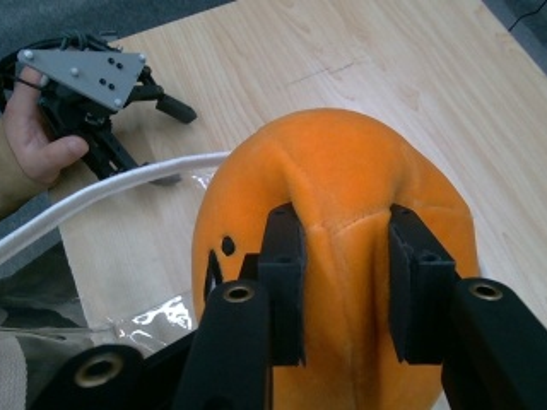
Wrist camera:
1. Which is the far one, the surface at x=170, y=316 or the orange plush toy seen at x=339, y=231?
the surface at x=170, y=316
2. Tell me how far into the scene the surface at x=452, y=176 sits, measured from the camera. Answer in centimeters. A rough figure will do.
approx. 40 cm
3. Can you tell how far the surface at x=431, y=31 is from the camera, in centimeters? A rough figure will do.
approx. 47 cm
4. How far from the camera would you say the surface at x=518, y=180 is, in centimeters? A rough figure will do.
approx. 40 cm
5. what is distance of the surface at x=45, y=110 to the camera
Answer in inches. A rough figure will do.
approx. 13 in
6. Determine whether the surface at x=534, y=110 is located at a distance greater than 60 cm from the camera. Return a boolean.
false
